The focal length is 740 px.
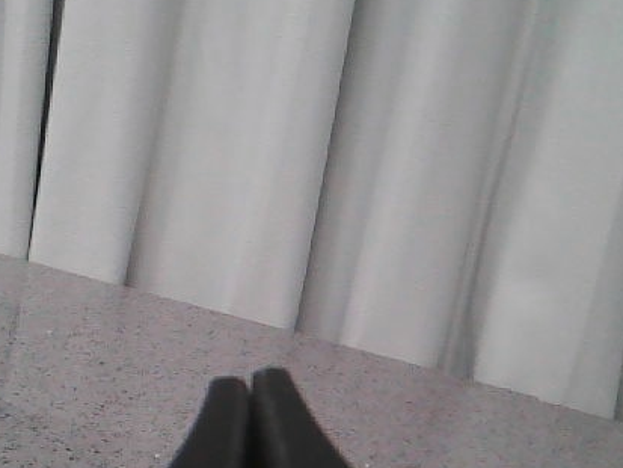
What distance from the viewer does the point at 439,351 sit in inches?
27.75

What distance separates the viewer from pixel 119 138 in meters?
0.664

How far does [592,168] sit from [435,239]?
0.465 feet

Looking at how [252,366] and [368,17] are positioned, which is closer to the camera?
[252,366]

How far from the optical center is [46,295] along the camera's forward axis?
624mm

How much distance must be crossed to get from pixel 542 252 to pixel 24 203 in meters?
0.477

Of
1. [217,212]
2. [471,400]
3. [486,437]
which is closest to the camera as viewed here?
[486,437]

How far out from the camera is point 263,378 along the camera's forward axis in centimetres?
11.1

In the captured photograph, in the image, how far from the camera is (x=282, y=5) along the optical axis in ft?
2.080

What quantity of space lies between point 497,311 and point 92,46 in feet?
1.434

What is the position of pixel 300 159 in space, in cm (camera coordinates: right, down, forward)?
(-0.9, -6.6, 65.6)

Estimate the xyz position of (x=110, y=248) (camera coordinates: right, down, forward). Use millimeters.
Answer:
(-190, 14, 688)

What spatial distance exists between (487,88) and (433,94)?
0.050 metres

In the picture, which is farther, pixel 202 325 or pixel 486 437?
pixel 202 325

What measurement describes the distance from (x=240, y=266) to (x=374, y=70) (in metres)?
0.215

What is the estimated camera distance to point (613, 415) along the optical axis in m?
0.707

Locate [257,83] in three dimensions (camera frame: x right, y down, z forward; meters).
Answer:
(-0.049, -0.135, 0.658)

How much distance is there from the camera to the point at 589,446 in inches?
24.32

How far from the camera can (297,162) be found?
2.152 feet

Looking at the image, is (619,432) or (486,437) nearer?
(486,437)

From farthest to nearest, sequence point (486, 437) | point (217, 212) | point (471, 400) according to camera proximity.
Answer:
point (217, 212) → point (471, 400) → point (486, 437)

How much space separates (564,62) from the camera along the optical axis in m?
0.641

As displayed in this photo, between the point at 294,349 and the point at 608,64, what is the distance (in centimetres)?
35.4
